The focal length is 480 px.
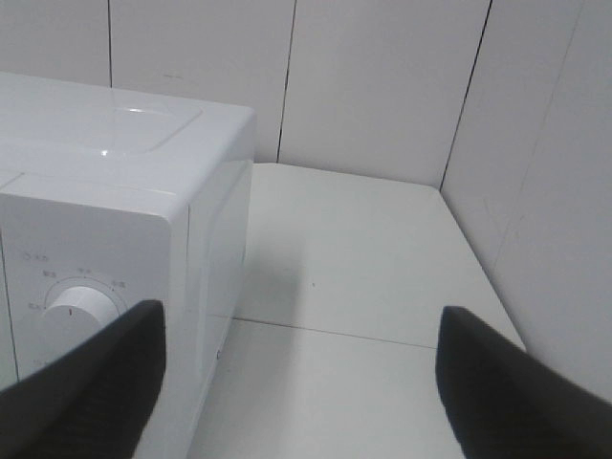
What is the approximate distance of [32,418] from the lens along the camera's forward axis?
2.66 inches

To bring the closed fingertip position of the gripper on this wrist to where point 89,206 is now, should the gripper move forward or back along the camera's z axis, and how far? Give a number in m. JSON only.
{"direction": "forward", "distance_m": 0.113}

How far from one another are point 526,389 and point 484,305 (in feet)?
1.91

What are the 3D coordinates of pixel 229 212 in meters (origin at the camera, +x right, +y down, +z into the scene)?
(-0.061, 0.000, 0.376)

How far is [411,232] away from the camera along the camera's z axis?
2.574ft

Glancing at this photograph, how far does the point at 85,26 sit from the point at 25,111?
57.3 centimetres

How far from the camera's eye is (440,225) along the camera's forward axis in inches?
32.63

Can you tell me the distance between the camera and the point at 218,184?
324mm

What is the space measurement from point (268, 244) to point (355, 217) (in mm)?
185

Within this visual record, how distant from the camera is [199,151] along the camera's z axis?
0.33 meters

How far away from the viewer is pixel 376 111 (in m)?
0.89

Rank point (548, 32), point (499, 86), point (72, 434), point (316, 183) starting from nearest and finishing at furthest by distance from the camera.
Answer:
point (72, 434), point (548, 32), point (499, 86), point (316, 183)

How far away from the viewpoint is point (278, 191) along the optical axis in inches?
34.34

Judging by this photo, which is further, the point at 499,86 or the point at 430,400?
the point at 499,86

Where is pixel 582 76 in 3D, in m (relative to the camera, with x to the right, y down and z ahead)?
(0.310, -0.153, 0.542)

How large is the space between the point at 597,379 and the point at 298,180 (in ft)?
1.95

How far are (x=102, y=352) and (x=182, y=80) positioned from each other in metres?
0.85

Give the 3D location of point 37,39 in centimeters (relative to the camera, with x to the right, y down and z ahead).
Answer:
(-47.4, -30.6, 85.2)

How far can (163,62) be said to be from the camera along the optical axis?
2.837 feet

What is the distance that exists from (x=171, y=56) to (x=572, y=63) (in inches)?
24.95

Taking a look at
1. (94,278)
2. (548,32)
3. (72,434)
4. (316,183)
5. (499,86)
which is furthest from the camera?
(316,183)

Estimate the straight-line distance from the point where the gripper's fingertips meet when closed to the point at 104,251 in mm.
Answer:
159

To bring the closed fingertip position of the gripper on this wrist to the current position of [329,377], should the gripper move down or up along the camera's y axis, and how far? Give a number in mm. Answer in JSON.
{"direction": "down", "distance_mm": 132}

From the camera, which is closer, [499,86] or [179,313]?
[179,313]

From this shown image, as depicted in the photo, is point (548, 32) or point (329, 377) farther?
point (548, 32)

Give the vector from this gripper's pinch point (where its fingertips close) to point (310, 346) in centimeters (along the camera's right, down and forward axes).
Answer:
(0.4, 11.2, 39.5)

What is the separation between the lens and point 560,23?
602 mm
